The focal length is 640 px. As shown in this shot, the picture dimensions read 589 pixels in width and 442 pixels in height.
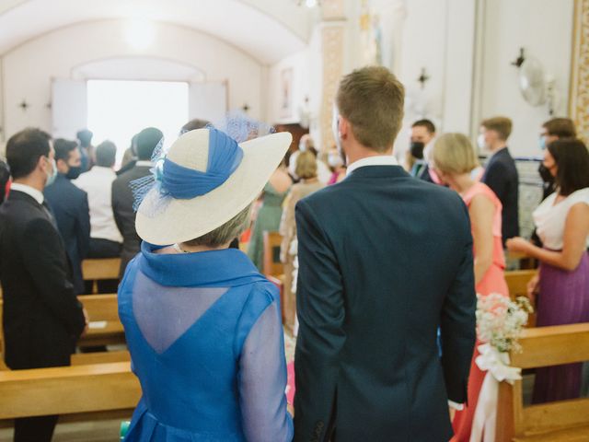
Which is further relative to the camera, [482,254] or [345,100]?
[482,254]

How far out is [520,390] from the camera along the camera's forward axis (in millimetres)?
2768

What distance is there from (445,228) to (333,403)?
614 millimetres

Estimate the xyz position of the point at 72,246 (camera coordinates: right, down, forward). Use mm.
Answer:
(-1557, 177, 4512)

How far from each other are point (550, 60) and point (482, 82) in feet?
4.31

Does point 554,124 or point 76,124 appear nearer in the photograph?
point 554,124

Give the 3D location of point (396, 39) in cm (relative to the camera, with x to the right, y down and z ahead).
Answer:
(156, -279, 990)

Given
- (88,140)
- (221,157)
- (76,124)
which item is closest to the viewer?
(221,157)

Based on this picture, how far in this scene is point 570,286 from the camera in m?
3.56

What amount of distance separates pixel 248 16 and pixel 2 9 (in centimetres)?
496

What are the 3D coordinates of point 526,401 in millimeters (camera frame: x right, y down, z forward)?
(1579, 1229, 4375)

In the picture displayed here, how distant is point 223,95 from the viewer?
16859mm

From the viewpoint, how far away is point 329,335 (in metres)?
1.79

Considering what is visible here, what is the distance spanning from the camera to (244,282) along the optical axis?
1.48m

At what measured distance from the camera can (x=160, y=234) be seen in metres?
1.49

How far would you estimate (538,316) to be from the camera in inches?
146

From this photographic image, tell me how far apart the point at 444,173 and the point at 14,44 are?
49.1ft

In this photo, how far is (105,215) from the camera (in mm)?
5121

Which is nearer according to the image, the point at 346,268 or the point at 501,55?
the point at 346,268

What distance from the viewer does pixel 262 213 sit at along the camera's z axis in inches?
265

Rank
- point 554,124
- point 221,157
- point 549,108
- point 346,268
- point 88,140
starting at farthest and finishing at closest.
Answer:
1. point 88,140
2. point 549,108
3. point 554,124
4. point 346,268
5. point 221,157

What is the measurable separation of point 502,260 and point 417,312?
1.65 m

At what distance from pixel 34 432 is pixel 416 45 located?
7.92m
